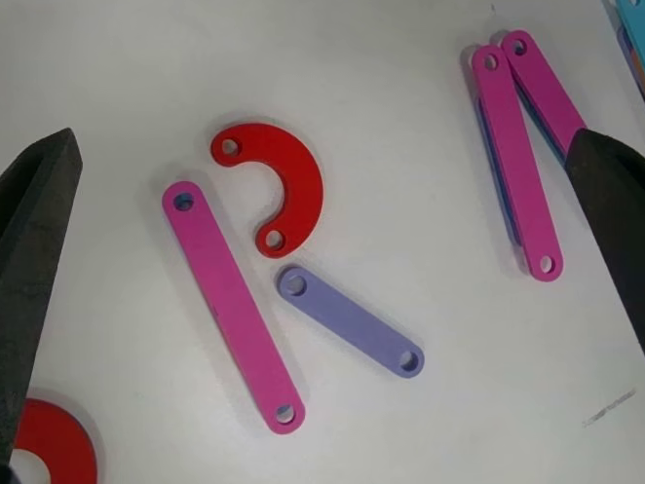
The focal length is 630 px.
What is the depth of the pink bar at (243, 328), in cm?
30.0
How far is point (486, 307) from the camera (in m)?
0.336
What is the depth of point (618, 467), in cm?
34.6
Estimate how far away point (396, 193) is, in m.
0.330
